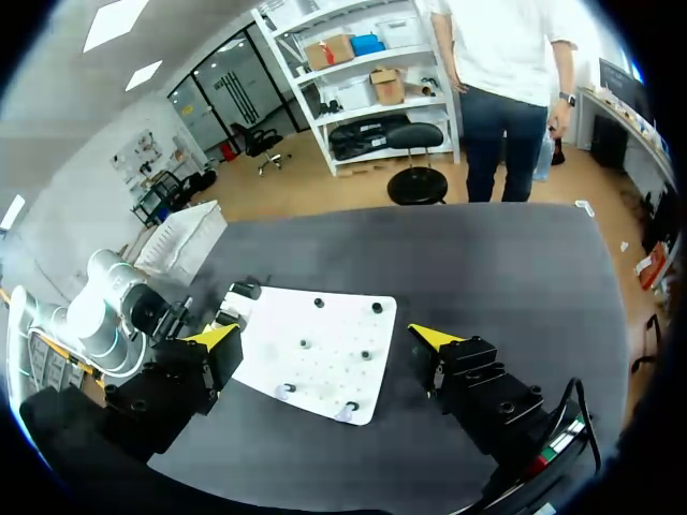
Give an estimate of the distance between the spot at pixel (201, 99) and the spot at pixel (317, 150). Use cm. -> 302.3 centimeters
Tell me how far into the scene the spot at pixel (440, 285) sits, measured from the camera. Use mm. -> 262 millimeters
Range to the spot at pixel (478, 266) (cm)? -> 25.4 centimeters
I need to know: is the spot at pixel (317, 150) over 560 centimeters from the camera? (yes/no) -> No
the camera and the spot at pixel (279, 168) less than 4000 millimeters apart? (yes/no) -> Yes
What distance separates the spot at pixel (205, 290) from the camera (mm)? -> 438 millimeters
